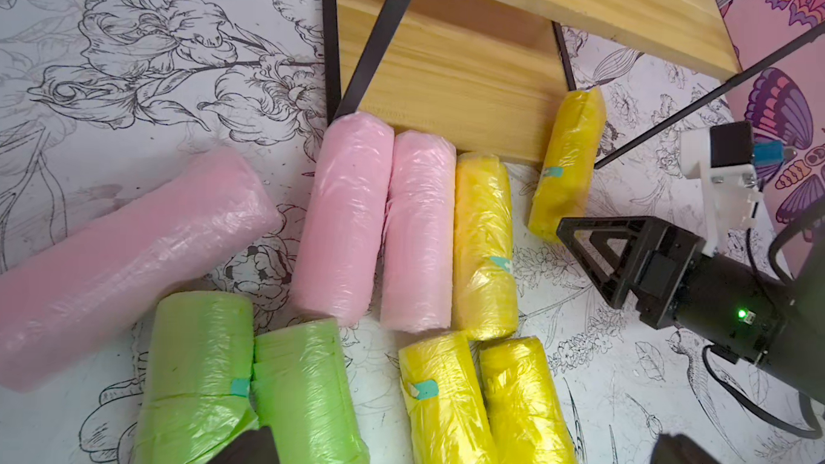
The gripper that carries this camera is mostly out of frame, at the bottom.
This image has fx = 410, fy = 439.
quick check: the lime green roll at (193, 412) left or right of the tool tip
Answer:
Left.
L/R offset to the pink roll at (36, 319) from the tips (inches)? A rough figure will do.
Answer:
Left 8 in.
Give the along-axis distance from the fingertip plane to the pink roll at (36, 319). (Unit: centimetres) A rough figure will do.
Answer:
9 cm.
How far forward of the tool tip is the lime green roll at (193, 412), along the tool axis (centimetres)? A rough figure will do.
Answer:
8 cm.
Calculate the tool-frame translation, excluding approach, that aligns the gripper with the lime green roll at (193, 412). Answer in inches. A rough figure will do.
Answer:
Left 5 in, down 3 in.
